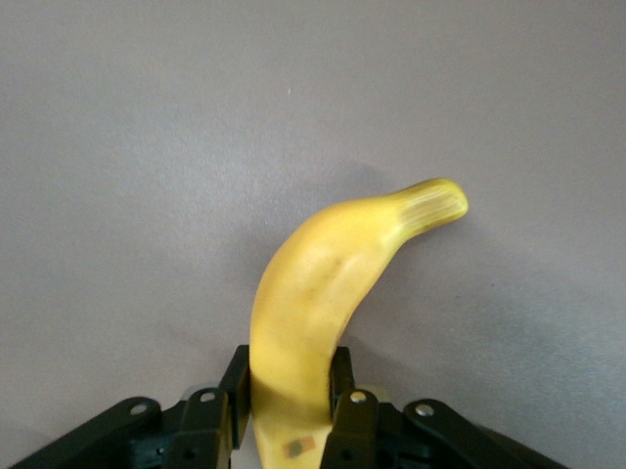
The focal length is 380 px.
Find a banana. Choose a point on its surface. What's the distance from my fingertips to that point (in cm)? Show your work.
Where the fingertips would meet: pixel (292, 381), depth ≈ 16.4 cm
Banana: pixel (320, 274), depth ≈ 13.5 cm
Ahead = object depth - fingertip depth = 13.5 - 16.4 = -2.9 cm
Right of the fingertips ≈ 1.2 cm
Down from the fingertips ≈ -5.0 cm
Straight-line distance = √(ahead² + right² + down²) = √((-2.9)² + 1.2² + (-5.0)²) = 5.9 cm
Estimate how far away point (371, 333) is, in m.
0.179
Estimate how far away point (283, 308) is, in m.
0.135
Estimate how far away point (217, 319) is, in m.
0.185
